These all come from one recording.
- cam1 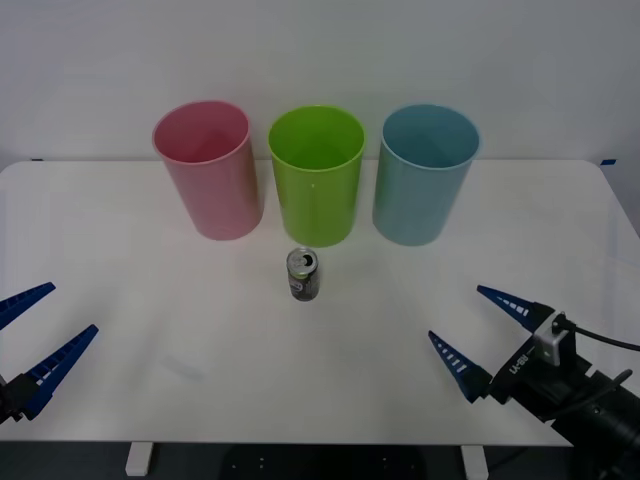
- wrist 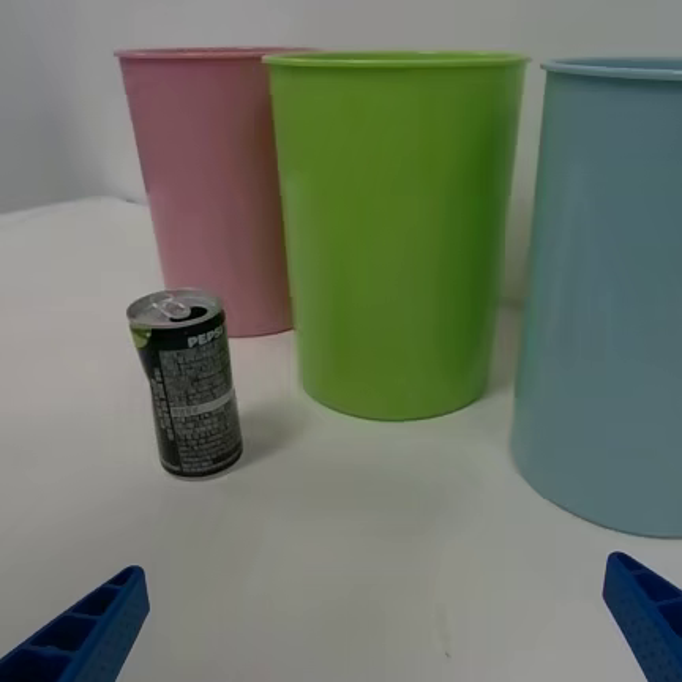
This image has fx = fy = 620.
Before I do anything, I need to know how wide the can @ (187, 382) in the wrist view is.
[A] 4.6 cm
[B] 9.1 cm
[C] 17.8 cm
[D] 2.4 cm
A

